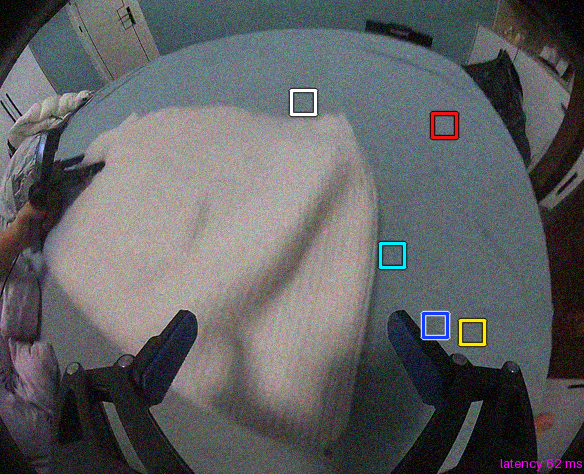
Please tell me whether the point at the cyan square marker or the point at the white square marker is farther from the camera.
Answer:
The point at the white square marker
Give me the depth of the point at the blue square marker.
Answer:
About 16.0 cm
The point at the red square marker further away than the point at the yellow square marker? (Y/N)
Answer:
Y
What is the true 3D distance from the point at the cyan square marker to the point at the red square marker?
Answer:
About 29.0 cm
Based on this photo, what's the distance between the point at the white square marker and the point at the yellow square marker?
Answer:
About 38.4 cm
